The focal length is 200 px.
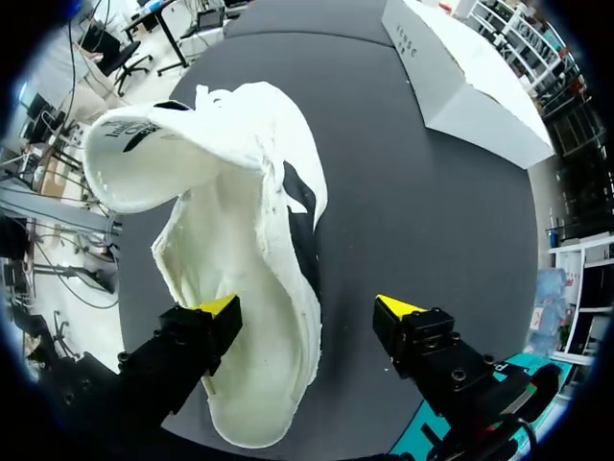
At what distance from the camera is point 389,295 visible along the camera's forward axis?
183 millimetres

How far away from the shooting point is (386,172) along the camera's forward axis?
0.204m

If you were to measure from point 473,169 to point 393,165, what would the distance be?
0.141 m

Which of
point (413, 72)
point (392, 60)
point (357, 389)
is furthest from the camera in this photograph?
point (392, 60)

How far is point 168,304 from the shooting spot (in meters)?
0.176

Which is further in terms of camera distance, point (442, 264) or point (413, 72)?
point (413, 72)

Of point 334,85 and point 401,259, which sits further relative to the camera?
point 334,85

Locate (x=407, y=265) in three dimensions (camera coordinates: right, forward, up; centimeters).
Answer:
(10.1, 18.8, -4.0)

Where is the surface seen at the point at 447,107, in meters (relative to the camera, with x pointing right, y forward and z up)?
(0.164, 0.166, 0.141)

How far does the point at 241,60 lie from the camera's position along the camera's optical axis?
23.5 cm

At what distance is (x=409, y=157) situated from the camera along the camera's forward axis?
20.9cm

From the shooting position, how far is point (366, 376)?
0.550 ft

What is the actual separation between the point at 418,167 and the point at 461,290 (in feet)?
0.516

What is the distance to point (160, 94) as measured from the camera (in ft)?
0.745

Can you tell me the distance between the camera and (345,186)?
0.201 metres

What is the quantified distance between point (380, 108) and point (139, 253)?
0.355 metres

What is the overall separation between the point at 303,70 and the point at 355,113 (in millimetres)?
108

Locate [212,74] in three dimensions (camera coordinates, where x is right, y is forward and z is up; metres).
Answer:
(-0.154, 0.230, 0.243)

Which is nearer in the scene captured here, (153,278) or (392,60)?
(153,278)

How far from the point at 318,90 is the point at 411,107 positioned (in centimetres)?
13.1

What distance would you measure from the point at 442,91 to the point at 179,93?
0.376m

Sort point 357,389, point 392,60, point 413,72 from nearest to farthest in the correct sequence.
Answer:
point 357,389
point 413,72
point 392,60

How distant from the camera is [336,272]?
7.34 inches
